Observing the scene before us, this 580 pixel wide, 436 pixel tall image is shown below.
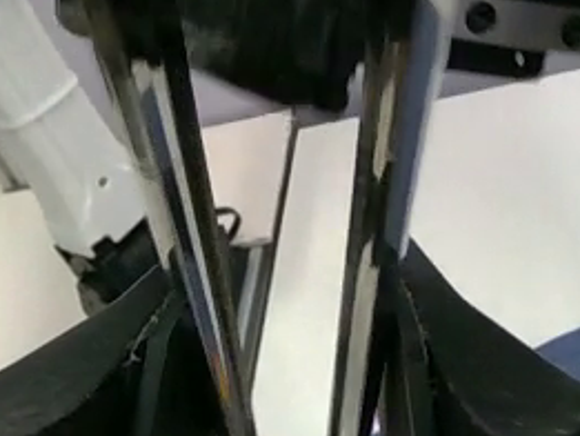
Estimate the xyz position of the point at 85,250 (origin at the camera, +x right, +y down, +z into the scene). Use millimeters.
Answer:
(-125, 19, 550)

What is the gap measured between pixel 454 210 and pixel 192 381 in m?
0.586

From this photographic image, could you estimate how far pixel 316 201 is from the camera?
0.751 m

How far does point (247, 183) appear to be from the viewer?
79.6cm

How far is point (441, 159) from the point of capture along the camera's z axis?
731 millimetres

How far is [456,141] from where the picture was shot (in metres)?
0.741

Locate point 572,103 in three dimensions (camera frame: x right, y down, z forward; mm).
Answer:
(237, -96, 722)

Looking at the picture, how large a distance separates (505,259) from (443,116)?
18.8 cm

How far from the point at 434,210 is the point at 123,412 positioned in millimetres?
622

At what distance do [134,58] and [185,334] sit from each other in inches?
1.48

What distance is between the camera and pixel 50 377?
0.285ft

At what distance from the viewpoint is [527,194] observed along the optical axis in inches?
26.13

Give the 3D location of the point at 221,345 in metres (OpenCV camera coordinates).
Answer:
(-0.008, 0.016, 0.112)

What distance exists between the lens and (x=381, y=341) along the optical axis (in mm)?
110

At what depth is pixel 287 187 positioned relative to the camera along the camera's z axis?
0.780 m

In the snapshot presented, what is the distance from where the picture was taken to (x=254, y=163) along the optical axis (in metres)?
0.815
